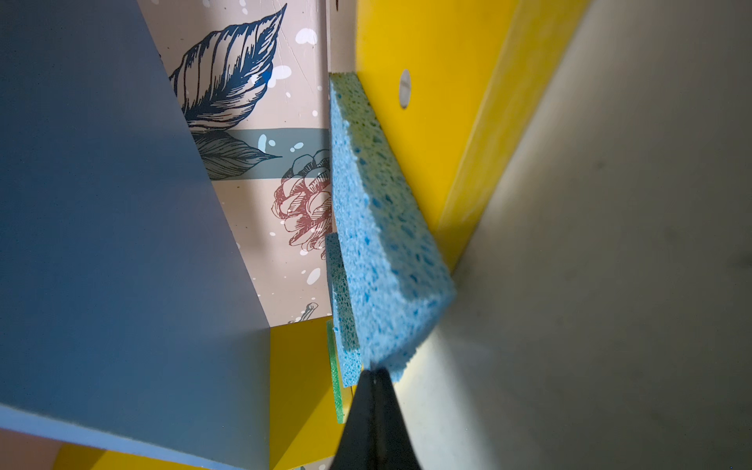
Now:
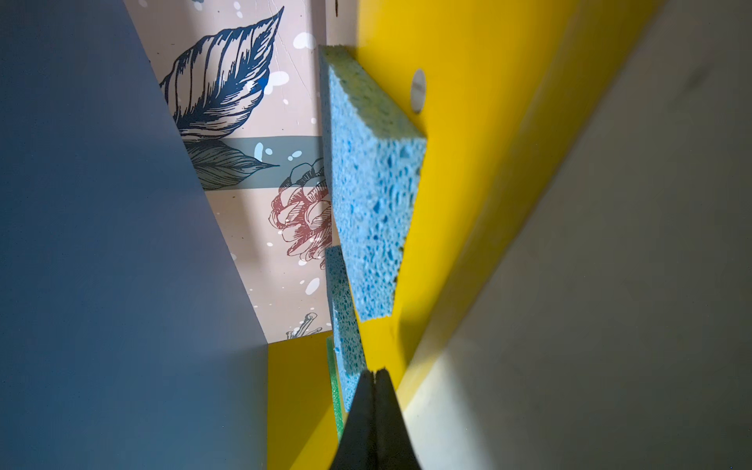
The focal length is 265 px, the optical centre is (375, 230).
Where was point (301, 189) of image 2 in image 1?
[302, 180]
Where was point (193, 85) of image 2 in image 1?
[200, 78]
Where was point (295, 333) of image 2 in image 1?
[297, 321]
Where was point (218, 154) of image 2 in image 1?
[223, 145]
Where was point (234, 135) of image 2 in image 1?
[239, 127]
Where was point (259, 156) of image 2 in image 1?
[262, 148]
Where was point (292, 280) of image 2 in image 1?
[294, 269]
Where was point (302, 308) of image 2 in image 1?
[303, 297]
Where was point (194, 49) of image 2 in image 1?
[202, 44]
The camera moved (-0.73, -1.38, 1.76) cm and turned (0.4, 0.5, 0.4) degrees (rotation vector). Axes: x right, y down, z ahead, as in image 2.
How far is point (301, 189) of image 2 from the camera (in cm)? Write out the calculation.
Match in image 1: (302, 180)
Lens distortion: small
Corrected for the turn = (302, 180) rotated by (-0.4, -0.5, -0.4) degrees = (299, 182)
Parallax in y = 182 − 189 = -7 px, too small to triangulate
Estimated depth ≈ 45.8 cm
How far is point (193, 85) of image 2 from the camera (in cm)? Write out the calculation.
Match in image 1: (200, 78)
Lens distortion: small, but non-square pixels can throw off triangulation
Estimated depth ≈ 32.8 cm
